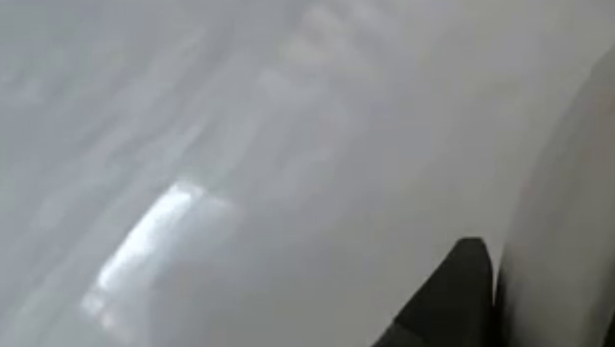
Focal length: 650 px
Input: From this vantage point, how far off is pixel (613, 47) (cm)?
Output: That's 25.4 centimetres.
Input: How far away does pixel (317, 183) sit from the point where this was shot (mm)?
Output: Looks like 240 millimetres.
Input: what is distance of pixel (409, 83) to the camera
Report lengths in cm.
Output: Pixel (409, 83) sits about 24.8 centimetres away.
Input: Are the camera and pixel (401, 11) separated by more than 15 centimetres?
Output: yep
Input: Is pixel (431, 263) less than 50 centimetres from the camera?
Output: yep
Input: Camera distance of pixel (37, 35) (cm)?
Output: Pixel (37, 35) sits about 24.1 centimetres away.
